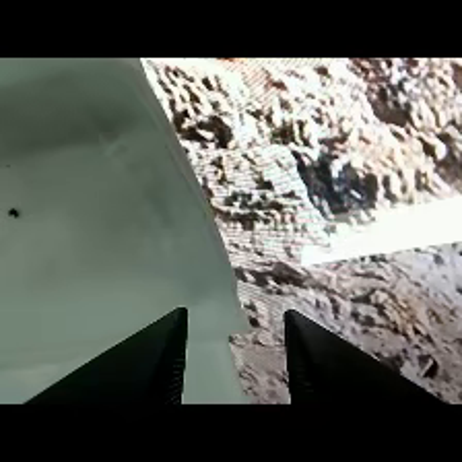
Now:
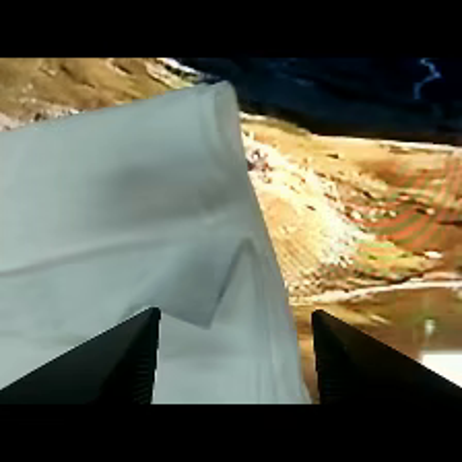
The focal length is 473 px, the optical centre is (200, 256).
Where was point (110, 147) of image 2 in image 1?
out of view
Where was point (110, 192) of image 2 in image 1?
out of view
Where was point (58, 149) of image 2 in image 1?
out of view
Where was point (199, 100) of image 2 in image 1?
out of view
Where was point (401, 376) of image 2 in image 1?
on the gripper
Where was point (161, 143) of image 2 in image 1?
out of view
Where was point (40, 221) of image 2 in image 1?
out of view
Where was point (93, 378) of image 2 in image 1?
on the gripper
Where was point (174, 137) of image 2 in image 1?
out of view
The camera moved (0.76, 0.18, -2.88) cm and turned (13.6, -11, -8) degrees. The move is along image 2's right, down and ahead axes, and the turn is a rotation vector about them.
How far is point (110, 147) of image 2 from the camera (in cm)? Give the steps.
In image 1: out of view, so can't triangulate
Estimated depth: about 22.1 cm
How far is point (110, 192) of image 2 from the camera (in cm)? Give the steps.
In image 1: out of view, so can't triangulate
Estimated depth: about 22.4 cm
